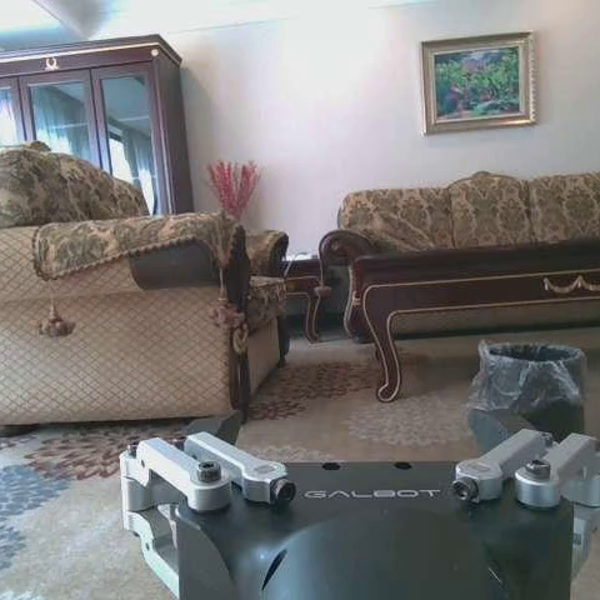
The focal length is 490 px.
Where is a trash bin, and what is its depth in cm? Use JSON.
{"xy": [526, 380], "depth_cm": 102.2}
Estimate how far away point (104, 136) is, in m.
3.31
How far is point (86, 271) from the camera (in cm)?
135.6
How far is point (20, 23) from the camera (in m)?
3.35
